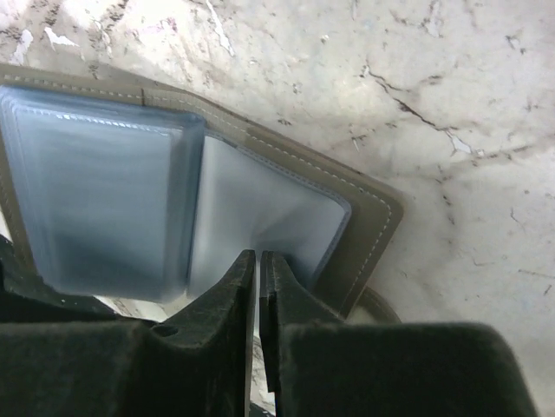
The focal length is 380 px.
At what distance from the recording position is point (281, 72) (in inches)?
4.61

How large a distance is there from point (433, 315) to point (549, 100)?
3.02 inches

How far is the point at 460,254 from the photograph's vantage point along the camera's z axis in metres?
0.12

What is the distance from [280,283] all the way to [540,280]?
0.07 m

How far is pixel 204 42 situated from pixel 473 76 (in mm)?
84

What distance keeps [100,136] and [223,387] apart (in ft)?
0.33

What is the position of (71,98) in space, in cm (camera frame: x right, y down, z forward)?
(-7.3, -3.9, 13.2)

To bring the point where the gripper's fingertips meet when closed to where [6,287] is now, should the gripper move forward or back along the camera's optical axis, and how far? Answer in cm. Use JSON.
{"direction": "forward", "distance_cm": 20.4}

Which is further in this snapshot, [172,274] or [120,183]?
[172,274]

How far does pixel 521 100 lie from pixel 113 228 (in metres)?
0.14

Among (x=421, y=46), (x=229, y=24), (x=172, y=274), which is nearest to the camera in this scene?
(x=421, y=46)

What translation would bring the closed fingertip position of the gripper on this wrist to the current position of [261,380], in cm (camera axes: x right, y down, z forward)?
(-0.3, 7.5, 5.6)

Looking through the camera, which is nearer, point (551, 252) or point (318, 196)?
point (551, 252)

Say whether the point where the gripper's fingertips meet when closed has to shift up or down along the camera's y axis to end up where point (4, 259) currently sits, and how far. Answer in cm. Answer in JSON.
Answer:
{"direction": "down", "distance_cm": 2.6}

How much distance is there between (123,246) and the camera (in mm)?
159

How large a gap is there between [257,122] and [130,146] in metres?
0.05

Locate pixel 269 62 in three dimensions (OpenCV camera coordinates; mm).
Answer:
(-3, -45, 118)

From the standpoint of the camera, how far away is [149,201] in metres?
0.15

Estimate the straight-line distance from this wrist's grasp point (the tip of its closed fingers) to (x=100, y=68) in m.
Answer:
0.10

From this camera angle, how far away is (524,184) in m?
0.10

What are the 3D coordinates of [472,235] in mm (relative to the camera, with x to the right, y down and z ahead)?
(58, 8, 110)

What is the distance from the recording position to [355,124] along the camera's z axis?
11.3cm

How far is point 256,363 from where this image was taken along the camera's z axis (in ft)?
0.66

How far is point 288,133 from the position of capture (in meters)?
0.13

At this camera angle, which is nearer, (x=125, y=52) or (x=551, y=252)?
(x=551, y=252)

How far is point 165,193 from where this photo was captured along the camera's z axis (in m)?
0.14

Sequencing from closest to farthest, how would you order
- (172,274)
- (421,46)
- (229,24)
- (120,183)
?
1. (421,46)
2. (229,24)
3. (120,183)
4. (172,274)
